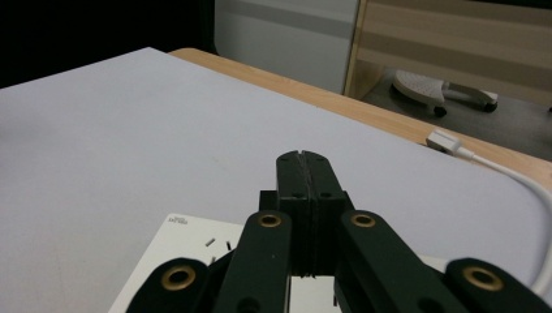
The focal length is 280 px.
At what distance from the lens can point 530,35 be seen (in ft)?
3.380

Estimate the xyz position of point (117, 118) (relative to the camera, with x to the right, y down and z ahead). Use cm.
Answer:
(-20.8, -5.0, 37.2)

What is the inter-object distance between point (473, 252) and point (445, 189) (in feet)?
0.233

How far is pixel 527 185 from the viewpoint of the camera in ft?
0.936

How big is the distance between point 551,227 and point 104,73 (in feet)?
2.028

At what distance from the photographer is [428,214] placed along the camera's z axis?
10.02 inches

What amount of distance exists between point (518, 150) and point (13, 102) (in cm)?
183.4

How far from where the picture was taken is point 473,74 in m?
1.183

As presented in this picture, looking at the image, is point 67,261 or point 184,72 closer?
point 67,261

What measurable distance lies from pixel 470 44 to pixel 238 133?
122.4 centimetres

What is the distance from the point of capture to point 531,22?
3.318 ft

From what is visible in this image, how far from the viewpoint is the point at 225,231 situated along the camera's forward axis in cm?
20.7

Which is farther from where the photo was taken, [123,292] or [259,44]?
[259,44]

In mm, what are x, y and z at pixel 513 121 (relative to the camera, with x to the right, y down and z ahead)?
(1338, -192, 1577)

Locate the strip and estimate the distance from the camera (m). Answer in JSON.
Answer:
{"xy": [210, 243], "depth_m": 0.199}

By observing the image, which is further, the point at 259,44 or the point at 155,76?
the point at 259,44

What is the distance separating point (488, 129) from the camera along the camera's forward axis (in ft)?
4.948

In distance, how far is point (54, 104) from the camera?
39.7cm
